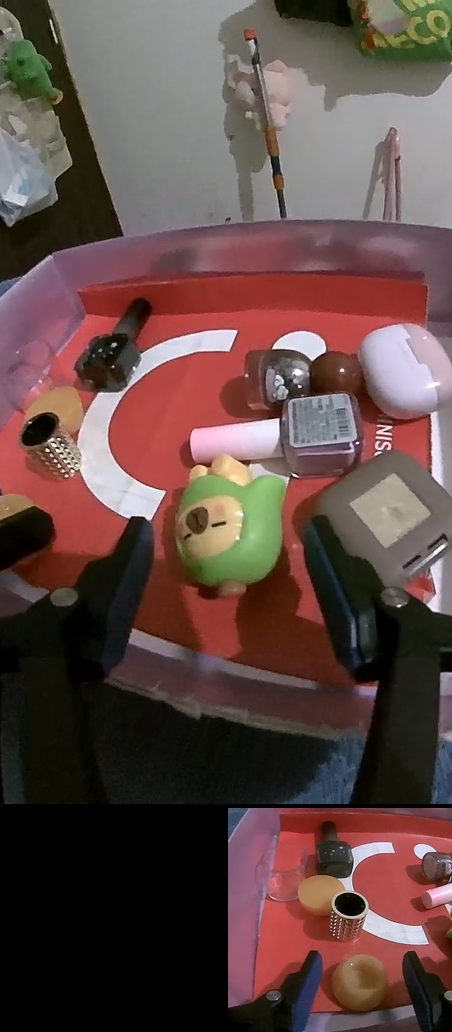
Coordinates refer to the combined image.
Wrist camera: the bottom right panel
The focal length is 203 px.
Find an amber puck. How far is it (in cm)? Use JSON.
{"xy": [318, 893], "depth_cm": 15.7}
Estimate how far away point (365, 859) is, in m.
0.217
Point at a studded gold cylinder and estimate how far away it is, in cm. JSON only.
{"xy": [347, 917], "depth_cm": 12.9}
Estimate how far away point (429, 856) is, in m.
0.202
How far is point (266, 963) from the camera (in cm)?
12.7
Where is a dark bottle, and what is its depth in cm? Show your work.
Location: (333, 852)
Edge pixels: (315, 850), (351, 849)
Size in the image = √((351 - 315)² + (850 - 849)²) = 36 px
Physical size ≈ 3.4 cm
Depth = focal length × physical size / size in the image = 203 × 3.4 / 36 = 19.2 cm
